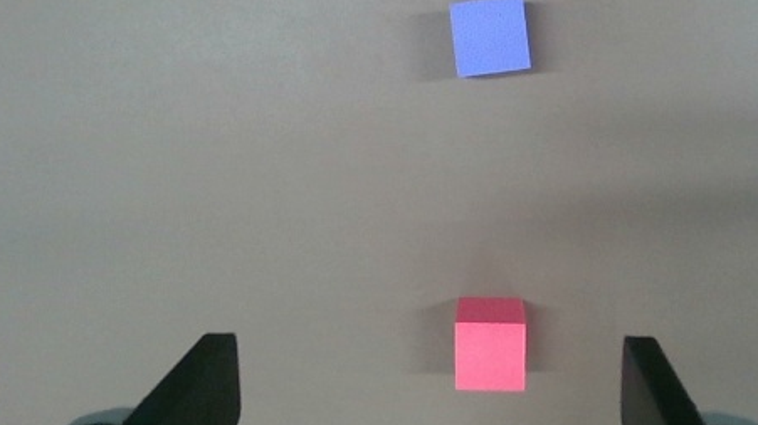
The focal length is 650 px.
How far is the fingertip position from the block @ (x=489, y=323)?
1. 23.7 inches
2. 16.0 inches
2. 16.0 inches
